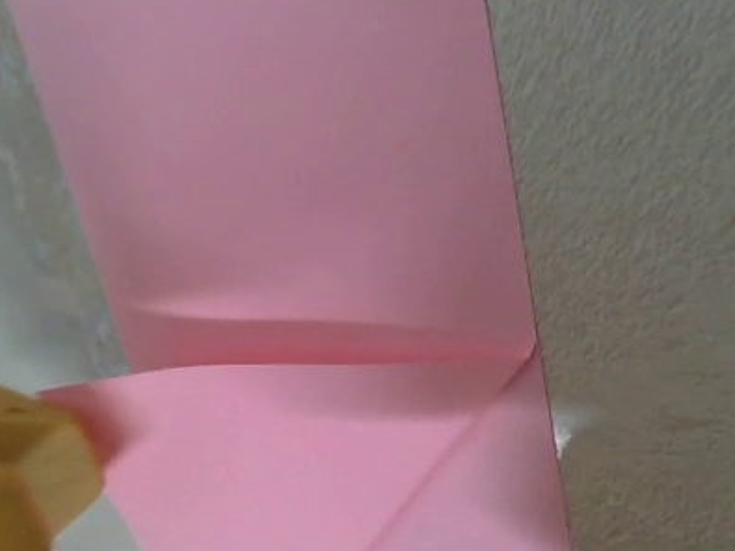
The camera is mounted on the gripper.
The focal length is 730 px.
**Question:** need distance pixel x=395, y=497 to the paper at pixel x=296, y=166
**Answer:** 2.1 in

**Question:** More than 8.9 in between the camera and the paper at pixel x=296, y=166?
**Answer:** nope

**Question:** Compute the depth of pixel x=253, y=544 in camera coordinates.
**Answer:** 5.8 in

